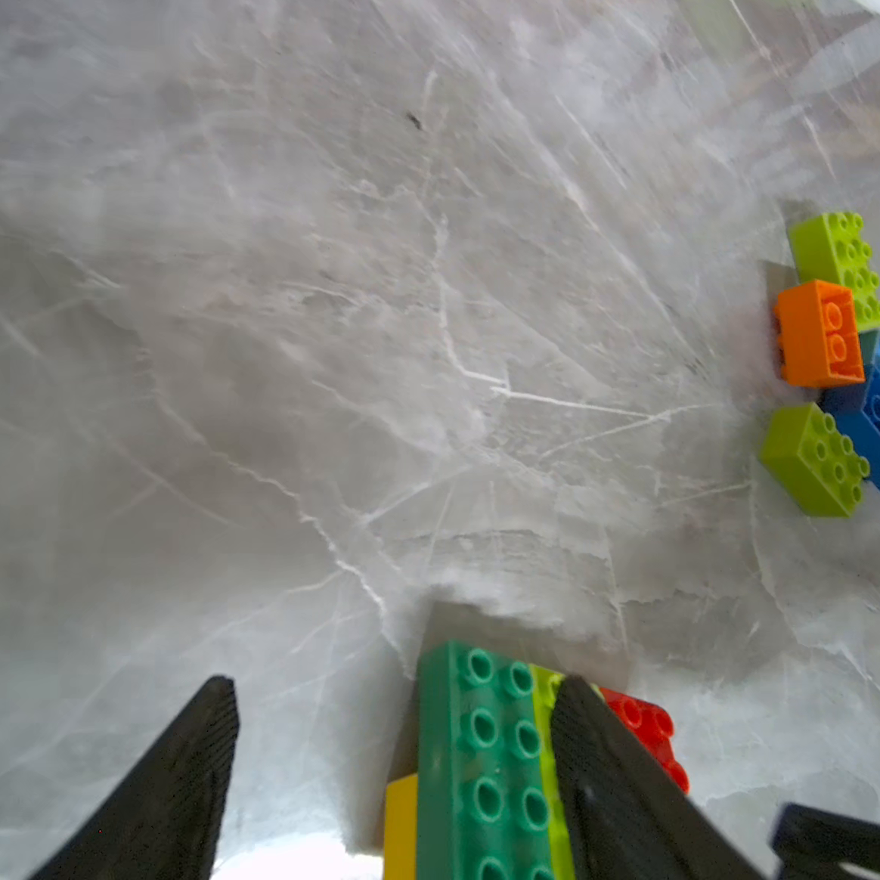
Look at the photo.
Suppose the image were accidentally flipped top-to-bottom. On which side of centre would the orange lego brick near x=813, y=308 then be, left or right?
right
Seen from the wrist camera, should the robot steer its gripper right or left to retreat from the orange lego brick near x=813, y=308?
left
If pixel rows were numbered from the bottom of the photo upward, which of the green brick near x=813, y=459 or the orange lego brick near x=813, y=308 would sit on a higher-numbered row?
the orange lego brick
